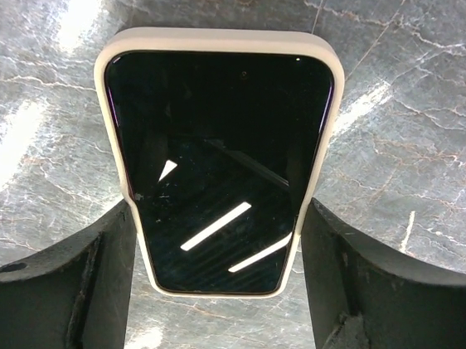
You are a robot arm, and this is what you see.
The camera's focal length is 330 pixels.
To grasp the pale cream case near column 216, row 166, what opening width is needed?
roughly 7.6 cm
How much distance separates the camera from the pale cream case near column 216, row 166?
roughly 12.1 cm
